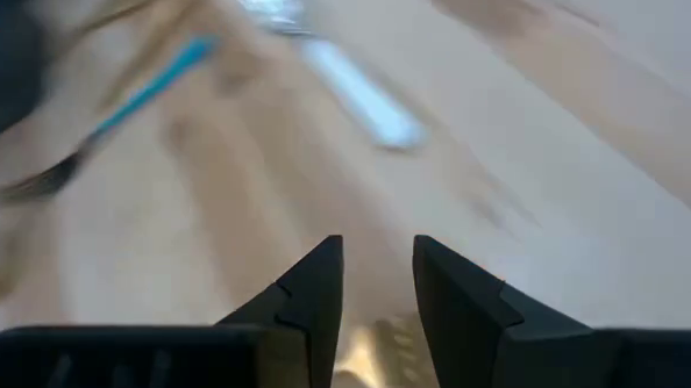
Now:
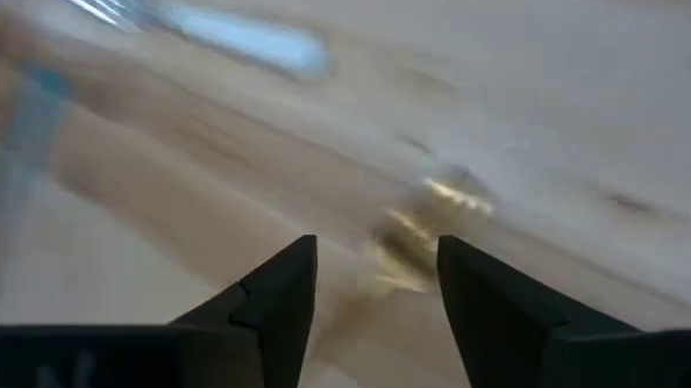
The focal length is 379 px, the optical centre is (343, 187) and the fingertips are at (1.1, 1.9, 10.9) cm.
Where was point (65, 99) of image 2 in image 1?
[206, 64]
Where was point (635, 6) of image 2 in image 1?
out of view
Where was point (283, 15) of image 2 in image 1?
[398, 84]
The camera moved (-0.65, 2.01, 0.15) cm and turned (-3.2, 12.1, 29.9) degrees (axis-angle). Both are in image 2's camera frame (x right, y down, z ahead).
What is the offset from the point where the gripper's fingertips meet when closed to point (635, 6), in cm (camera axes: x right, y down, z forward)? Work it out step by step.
In image 1: out of view, so can't triangulate
Depth by eye ≈ 14.3 cm
Right of the camera ≈ 11.2 cm
Down from the camera ≈ -6.9 cm
From the fingertips = (right, down, depth) - fingertips = (11.2, -6.9, 14.3) - (1.1, 1.9, 10.9) = (10.1, -8.8, 3.4) cm
Would closing now pinch that exact spot? no
